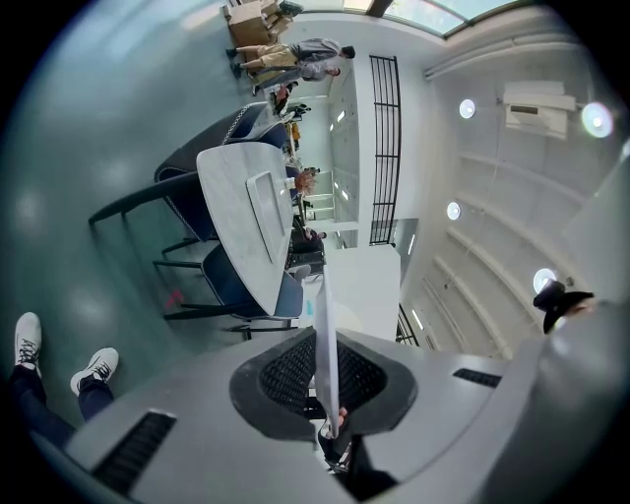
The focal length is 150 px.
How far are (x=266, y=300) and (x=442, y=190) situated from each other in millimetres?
5928

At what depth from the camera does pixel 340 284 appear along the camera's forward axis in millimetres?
3744

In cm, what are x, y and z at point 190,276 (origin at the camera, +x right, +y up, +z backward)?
(-93.4, -16.0, -89.9)

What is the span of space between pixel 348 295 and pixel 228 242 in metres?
3.446

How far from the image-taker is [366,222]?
4.722 meters

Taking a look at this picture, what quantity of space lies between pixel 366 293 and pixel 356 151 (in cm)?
394.6

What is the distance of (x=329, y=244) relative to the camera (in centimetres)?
593.4

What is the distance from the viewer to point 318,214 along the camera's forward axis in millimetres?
6768

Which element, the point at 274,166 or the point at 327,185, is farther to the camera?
the point at 327,185

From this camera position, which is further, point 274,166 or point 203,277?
point 203,277

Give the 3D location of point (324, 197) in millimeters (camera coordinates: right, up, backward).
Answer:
(319, 2595, -6510)

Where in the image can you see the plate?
[322,324]

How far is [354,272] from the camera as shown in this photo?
13.288 ft

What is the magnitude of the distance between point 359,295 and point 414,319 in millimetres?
4983

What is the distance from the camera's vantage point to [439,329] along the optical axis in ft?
15.609

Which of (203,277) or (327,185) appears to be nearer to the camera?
(203,277)

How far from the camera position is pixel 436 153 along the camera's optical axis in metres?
3.243

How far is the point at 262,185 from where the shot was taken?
1.904ft
